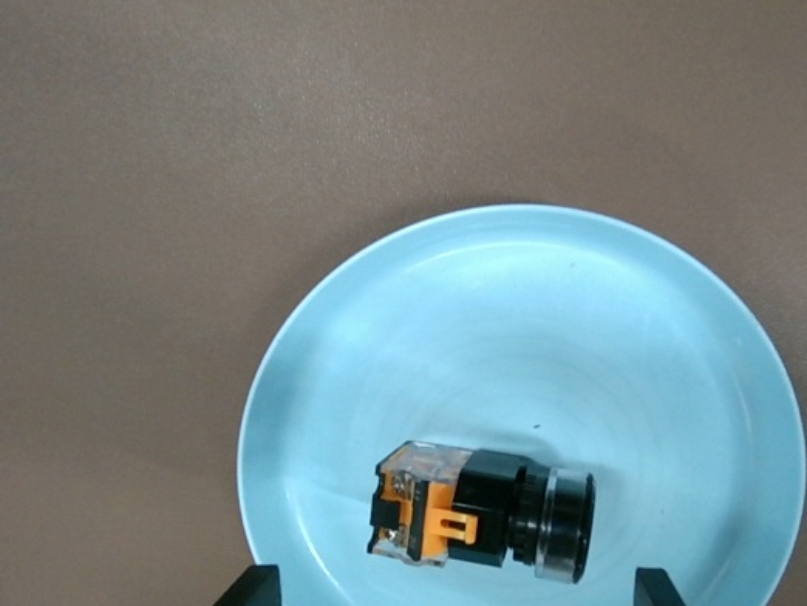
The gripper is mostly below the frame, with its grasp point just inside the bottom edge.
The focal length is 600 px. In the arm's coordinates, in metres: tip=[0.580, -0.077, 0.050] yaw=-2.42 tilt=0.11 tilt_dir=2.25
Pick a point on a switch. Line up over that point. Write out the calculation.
Switch: at (483, 517)
Going straight down, the gripper lands at: (461, 563)
Gap right in the image ≈ 0.007 m
Gap up in the image ≈ 0.015 m
Image right, in the arm's axes = (cos(yaw), sin(yaw)) = (cos(-2.42), sin(-2.42)) = (-0.751, -0.661)
Image up, in the arm's axes = (-sin(yaw), cos(yaw)) = (0.661, -0.751)
Move = gap right * image right + gap up * image up = 0.007 * (-0.751, -0.661) + 0.015 * (0.661, -0.751) = (0.005, -0.016) m
Goal = tip + move = (0.580, -0.077) + (0.005, -0.016) = (0.585, -0.093) m
Length of the move = sqrt(0.005^2 + (-0.016)^2) = 0.017 m
Already lined up (within 0.02 m)? 0.017 < 0.02, so yes
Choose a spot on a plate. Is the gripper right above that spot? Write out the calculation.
Plate: at (521, 336)
Going straight down, the gripper lands at: (461, 563)
Gap right in the image ≈ 0.020 m
Gap up in the image ≈ 0.065 m
Image right, in the arm's axes = (cos(yaw), sin(yaw)) = (cos(-2.42), sin(-2.42)) = (-0.751, -0.661)
Image up, in the arm's axes = (-sin(yaw), cos(yaw)) = (0.661, -0.751)
Move = gap right * image right + gap up * image up = 0.020 * (-0.751, -0.661) + 0.065 * (0.661, -0.751) = (0.028, -0.062) m
Goal = tip + move = (0.580, -0.077) + (0.028, -0.062) = (0.608, -0.139) m
Length of the move = sqrt(0.028^2 + (-0.062)^2) = 0.068 m
Lined up (within 0.02 m)? 0.068 >= 0.02, so no
